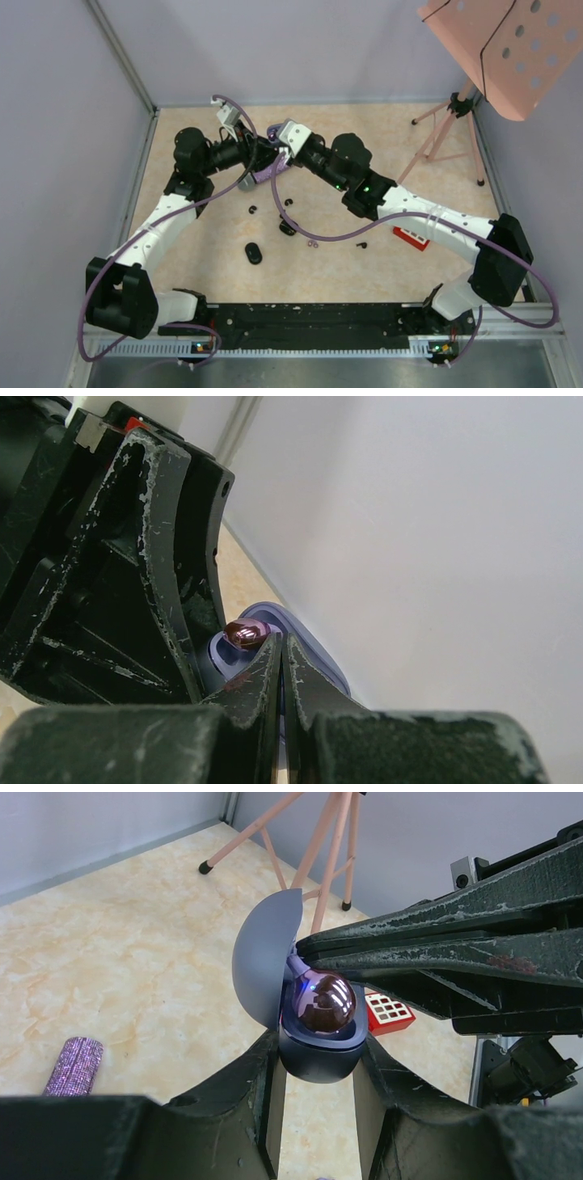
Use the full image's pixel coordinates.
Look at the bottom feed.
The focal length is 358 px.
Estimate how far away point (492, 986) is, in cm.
13.1
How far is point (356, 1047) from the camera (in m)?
0.106
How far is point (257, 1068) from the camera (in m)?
0.095
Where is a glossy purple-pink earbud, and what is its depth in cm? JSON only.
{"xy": [323, 1002], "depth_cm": 9.8}
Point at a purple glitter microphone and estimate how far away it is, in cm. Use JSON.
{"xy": [74, 1066], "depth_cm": 34.5}
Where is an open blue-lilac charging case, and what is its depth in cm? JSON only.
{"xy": [323, 1049], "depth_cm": 10.2}
